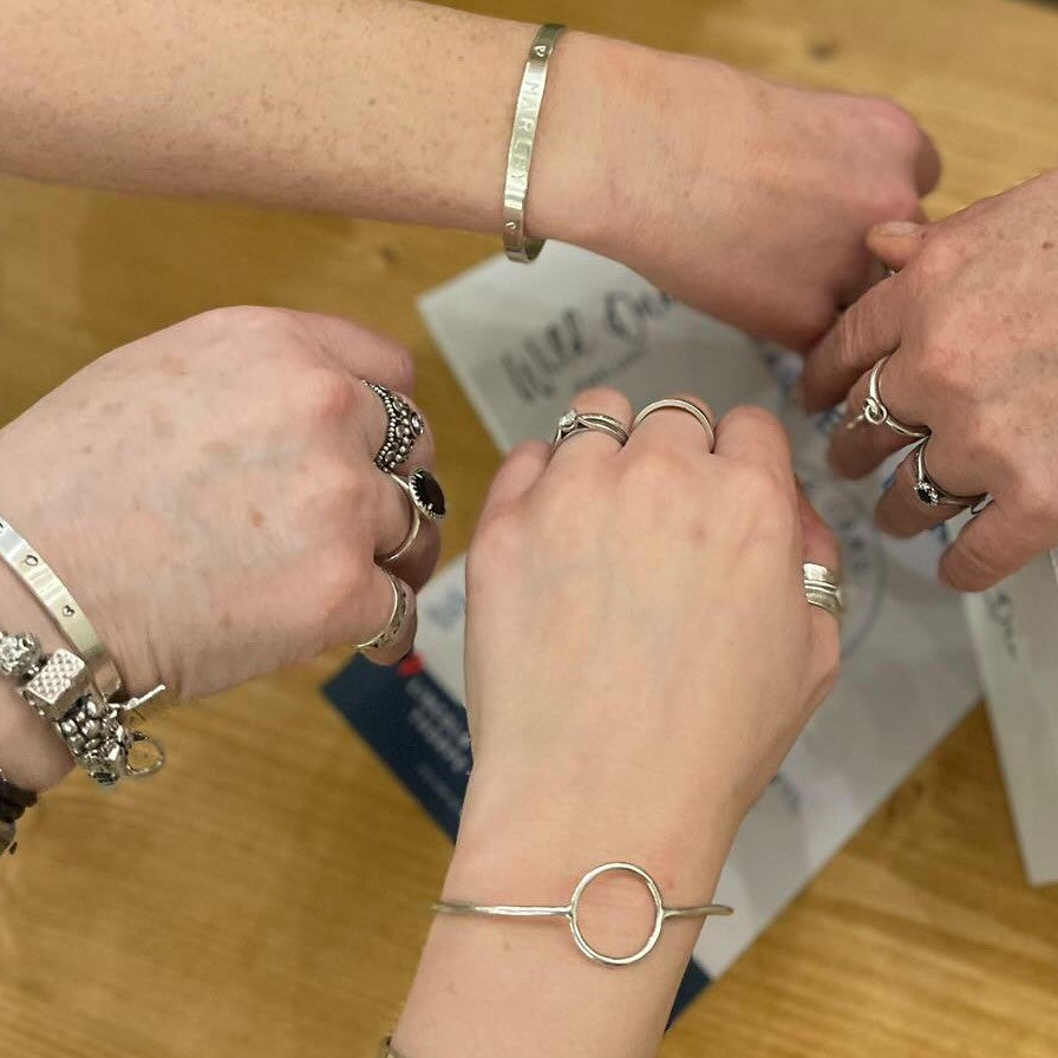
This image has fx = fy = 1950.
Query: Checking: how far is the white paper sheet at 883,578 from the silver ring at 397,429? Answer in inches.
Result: ~5.3 inches
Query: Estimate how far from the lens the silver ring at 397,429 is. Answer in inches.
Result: ~17.4 inches
